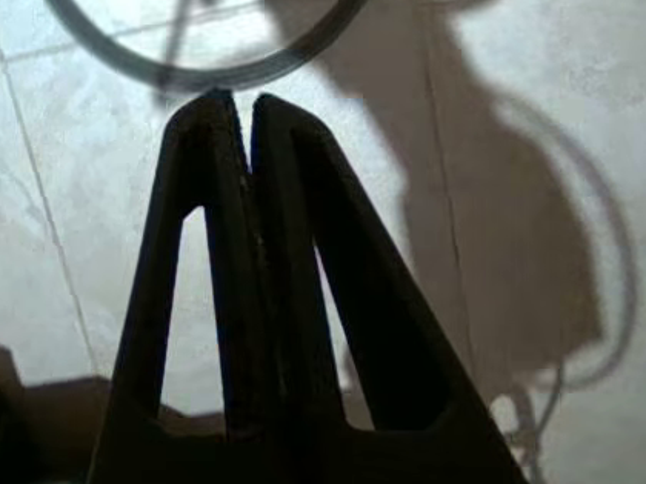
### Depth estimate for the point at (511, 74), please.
744 millimeters.

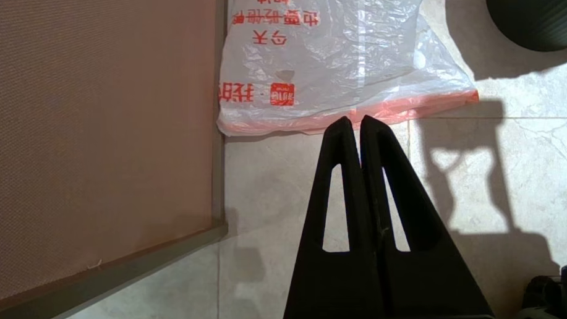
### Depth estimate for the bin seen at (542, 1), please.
516 millimeters.

